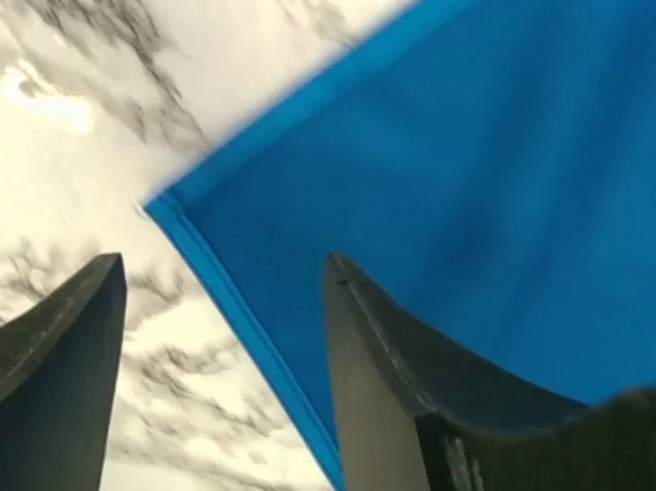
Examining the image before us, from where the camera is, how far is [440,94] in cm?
20.1

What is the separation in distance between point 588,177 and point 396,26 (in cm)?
6.9

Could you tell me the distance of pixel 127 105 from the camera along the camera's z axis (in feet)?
0.680

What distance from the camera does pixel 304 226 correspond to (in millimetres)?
217

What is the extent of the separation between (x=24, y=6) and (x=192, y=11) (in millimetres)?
52

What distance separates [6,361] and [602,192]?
17.1cm

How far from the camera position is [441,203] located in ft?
0.694

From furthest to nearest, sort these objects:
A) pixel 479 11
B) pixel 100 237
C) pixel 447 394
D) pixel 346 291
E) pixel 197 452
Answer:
1. pixel 197 452
2. pixel 100 237
3. pixel 479 11
4. pixel 346 291
5. pixel 447 394

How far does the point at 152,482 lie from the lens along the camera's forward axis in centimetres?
25.6

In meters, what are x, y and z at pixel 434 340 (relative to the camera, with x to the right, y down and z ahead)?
(0.014, 0.013, 0.100)

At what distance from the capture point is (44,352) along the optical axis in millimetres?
92

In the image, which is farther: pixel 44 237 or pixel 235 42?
pixel 44 237

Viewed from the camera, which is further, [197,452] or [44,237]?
[197,452]

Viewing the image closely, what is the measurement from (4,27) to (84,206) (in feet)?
0.198

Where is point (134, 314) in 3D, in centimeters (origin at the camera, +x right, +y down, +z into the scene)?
(-6.4, 2.3, 23.2)

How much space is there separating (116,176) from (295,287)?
66 millimetres

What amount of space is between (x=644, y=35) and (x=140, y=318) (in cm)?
17.1

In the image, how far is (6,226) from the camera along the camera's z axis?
22.4 cm

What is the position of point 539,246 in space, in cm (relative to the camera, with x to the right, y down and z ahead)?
(6.1, 0.0, 21.4)

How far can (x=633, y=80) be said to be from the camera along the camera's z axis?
0.644 ft

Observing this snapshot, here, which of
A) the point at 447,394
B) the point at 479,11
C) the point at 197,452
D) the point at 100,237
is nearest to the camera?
the point at 447,394

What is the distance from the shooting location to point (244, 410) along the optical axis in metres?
0.242

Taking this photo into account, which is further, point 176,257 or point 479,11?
point 176,257
